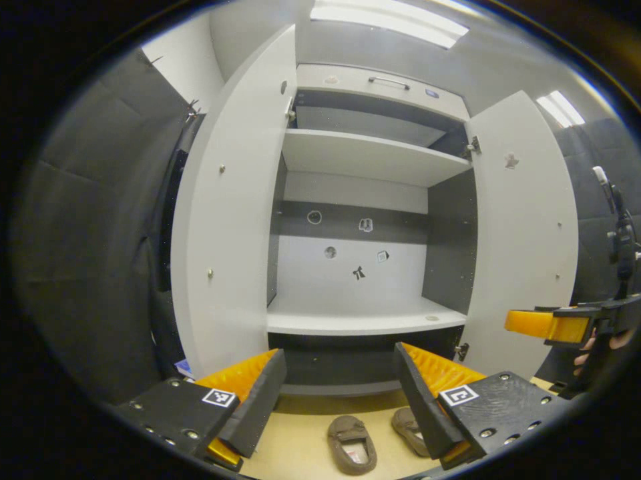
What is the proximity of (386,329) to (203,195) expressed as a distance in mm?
397

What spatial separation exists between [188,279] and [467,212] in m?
0.602

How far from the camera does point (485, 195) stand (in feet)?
1.281

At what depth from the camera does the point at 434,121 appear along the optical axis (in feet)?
1.725

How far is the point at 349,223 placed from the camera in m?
0.687

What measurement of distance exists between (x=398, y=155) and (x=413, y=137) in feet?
0.942

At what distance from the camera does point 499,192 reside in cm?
34.1

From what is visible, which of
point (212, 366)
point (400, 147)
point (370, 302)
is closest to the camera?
point (212, 366)

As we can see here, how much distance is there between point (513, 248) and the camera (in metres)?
0.292

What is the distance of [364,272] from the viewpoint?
68.5 centimetres

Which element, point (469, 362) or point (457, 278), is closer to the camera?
point (469, 362)

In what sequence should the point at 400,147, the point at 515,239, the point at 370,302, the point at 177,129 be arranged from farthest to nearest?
the point at 177,129 → the point at 370,302 → the point at 400,147 → the point at 515,239

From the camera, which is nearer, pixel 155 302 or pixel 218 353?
pixel 218 353

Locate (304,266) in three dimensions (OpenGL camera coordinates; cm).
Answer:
(-5.1, -9.6, -68.2)

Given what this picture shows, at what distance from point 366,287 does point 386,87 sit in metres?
0.748

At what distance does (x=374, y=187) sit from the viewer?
2.272ft

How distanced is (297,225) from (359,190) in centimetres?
24.7

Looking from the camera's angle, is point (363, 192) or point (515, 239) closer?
point (515, 239)

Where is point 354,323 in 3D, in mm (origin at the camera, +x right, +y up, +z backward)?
(68, -195, -406)

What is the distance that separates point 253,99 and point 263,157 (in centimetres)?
11.9

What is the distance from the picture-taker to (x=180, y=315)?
120 millimetres

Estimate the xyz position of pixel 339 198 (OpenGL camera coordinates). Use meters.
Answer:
(0.062, 0.156, -0.689)

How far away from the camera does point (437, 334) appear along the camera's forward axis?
1.663ft
